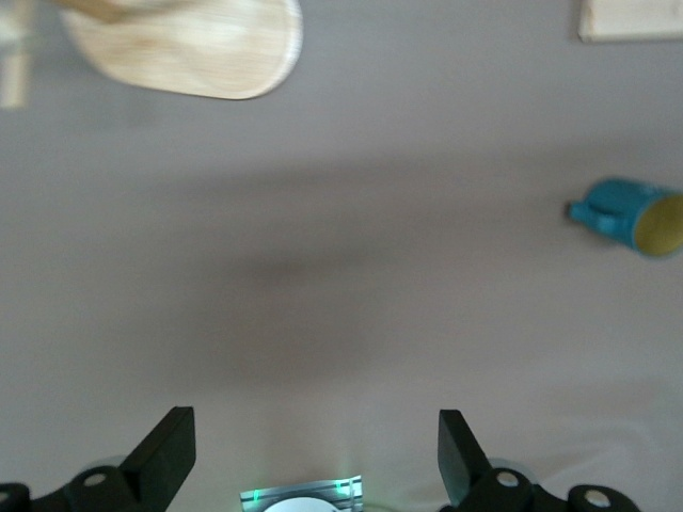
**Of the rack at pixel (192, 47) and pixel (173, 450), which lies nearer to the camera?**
pixel (173, 450)

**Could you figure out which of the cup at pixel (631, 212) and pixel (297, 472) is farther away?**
pixel (297, 472)

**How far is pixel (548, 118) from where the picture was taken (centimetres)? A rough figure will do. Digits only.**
49

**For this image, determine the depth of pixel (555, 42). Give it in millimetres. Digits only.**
459

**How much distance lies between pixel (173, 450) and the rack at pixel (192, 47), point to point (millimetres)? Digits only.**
409

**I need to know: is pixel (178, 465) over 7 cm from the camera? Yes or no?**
yes

